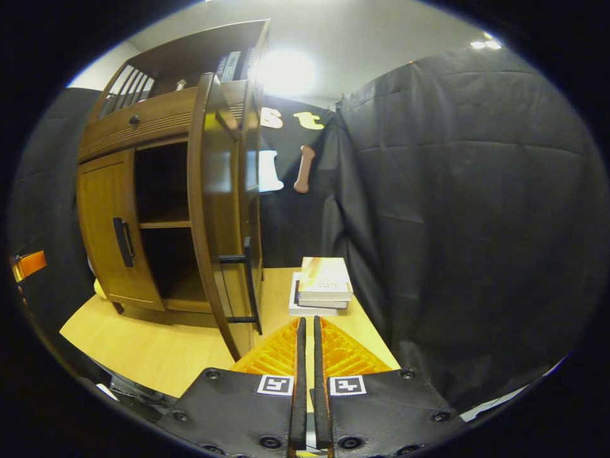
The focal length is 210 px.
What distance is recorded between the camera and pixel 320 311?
595 millimetres

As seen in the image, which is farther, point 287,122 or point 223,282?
point 287,122

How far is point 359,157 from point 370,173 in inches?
6.79

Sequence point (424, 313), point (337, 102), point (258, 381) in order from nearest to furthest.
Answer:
point (258, 381) < point (424, 313) < point (337, 102)

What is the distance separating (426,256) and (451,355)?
0.479 m

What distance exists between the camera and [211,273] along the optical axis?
15.2 centimetres

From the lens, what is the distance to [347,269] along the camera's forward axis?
4.060 feet

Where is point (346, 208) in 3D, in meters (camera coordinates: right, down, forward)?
(0.250, -0.137, 1.195)

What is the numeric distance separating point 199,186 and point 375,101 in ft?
3.751

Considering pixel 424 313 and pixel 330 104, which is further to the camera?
pixel 330 104

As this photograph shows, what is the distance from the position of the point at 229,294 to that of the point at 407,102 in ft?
3.246

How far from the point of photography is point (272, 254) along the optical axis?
3.516ft

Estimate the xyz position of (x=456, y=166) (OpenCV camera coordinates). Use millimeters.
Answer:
(491, -237, 497)

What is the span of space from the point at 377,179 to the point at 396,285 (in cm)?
58.5

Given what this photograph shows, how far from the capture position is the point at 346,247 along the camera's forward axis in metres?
1.265

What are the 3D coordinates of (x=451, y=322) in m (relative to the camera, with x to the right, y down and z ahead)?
(0.523, 0.376, 0.513)

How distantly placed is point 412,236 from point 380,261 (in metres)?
0.270

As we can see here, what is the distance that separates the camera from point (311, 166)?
119.4cm

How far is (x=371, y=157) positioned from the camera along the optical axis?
0.968m

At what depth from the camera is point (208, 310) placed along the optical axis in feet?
1.670

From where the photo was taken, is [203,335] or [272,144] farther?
[272,144]

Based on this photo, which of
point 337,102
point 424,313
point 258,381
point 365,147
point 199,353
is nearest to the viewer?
point 258,381

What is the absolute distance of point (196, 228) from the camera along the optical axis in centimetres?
13.8
